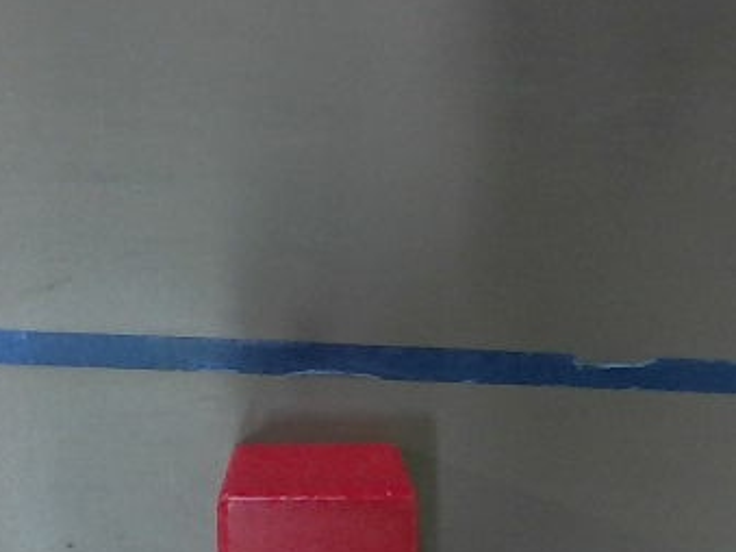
Tell me if pixel 546,487 is beyond 20 inches from the camera. Answer: nope
Given 6 inches, is pixel 222,9 nearer the camera than that? Answer: nope
Using depth, how far is pixel 546,487 from pixel 684,11, in inches? Answer: 5.4 inches
